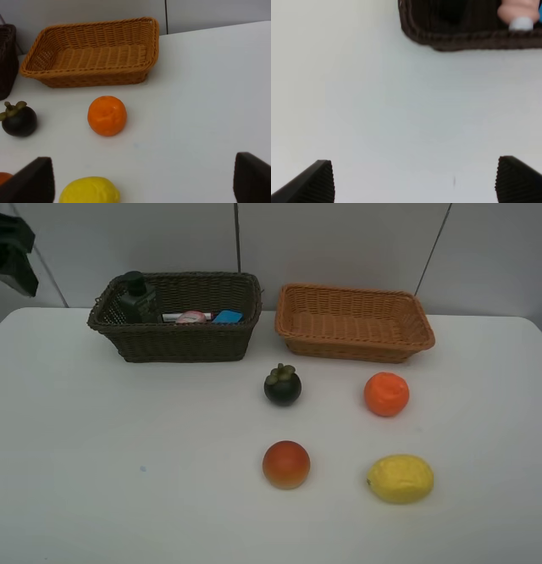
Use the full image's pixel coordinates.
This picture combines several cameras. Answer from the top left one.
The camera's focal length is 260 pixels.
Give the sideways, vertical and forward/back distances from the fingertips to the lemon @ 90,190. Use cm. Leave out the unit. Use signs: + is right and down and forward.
[-5.9, 16.8, 17.5]

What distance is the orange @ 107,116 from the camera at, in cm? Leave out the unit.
44.5

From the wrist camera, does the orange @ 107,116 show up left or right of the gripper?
left

